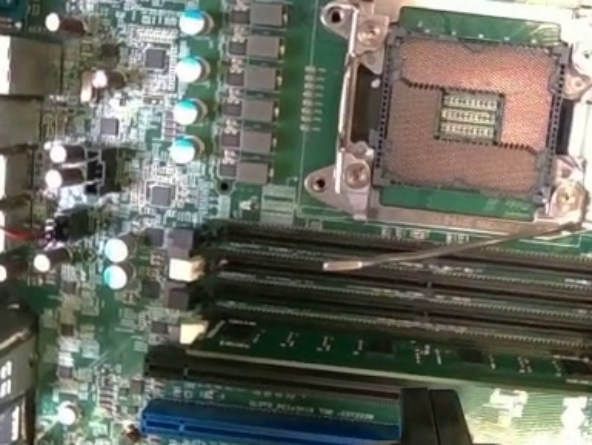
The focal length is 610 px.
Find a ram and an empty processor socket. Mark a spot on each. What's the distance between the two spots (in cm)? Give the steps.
Ram: at (409, 354), depth ~ 19.6 cm
Empty processor socket: at (471, 113), depth ~ 20.2 cm
Difference across the image ~ 8.1 cm
Depth difference = 20.2 - 19.6 = 0.6 cm
Total distance = sqrt(difference across the image**2 + depth difference**2) = sqrt(8.1**2 + 0.6**2) = 8.1 cm
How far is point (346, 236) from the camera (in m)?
0.207
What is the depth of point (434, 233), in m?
0.208
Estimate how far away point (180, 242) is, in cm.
19.1
